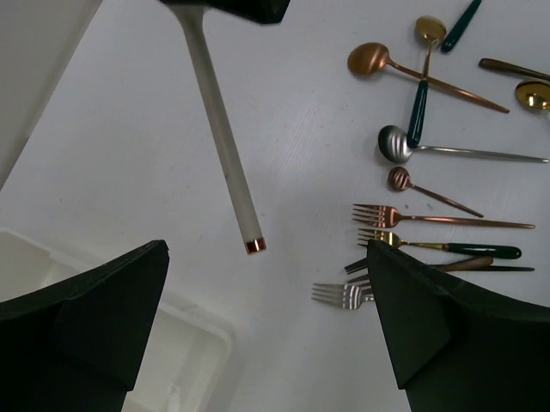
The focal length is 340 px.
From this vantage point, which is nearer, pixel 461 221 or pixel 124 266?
pixel 124 266

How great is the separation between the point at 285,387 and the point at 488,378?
1.166ft

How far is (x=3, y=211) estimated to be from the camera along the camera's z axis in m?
0.428

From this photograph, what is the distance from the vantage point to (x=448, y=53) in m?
0.431

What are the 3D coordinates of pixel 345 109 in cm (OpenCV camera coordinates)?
(8.6, -12.9, 42.6)

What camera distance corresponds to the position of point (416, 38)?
0.437 meters

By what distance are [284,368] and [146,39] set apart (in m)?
0.461

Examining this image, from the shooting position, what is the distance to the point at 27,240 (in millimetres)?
328

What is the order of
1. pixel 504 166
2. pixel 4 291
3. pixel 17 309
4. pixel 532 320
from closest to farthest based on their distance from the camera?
pixel 532 320, pixel 17 309, pixel 4 291, pixel 504 166

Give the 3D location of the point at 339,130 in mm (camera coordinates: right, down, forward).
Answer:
(77, -100, 422)

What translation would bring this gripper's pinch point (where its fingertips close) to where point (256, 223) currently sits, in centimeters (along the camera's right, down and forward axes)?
(-0.5, -1.0, 2.2)

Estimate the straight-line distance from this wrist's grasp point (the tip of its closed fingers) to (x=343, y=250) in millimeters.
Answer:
264

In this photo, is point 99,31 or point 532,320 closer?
point 532,320

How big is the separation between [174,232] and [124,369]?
31.3cm

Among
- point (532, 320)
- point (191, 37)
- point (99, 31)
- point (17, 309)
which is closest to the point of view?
point (532, 320)

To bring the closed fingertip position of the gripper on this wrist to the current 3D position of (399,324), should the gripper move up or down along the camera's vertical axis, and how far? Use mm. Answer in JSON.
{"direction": "down", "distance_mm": 21}

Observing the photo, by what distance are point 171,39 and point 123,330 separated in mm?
450

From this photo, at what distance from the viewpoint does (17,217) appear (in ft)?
1.397

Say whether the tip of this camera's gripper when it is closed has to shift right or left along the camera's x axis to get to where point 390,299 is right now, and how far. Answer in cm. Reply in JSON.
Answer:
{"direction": "right", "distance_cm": 4.6}

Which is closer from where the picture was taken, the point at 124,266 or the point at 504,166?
the point at 124,266

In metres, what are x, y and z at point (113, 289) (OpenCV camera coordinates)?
(-0.051, 0.024, 0.103)

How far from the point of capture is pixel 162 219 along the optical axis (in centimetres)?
41.5

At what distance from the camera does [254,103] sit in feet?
1.423

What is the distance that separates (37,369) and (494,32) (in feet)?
1.835

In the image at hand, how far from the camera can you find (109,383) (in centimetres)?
10.1

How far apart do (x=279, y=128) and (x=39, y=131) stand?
12.60 inches

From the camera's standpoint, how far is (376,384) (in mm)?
373
